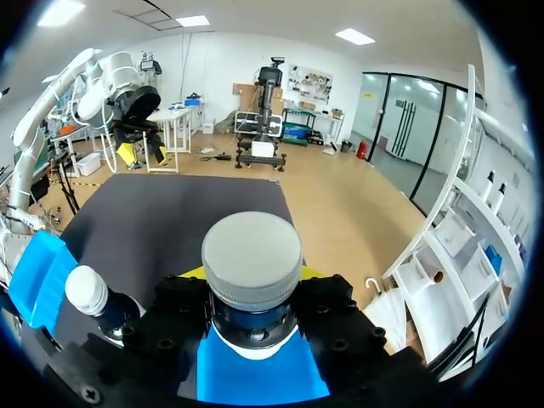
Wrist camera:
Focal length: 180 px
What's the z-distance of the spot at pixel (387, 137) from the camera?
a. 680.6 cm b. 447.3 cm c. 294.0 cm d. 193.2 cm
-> c
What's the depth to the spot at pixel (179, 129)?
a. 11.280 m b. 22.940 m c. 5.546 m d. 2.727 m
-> d
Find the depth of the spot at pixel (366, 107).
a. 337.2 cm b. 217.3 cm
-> a
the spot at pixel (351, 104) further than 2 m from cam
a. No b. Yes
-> b
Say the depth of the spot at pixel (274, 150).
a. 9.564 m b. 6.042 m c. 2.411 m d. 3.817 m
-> c
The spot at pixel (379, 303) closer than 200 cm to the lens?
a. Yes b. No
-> a
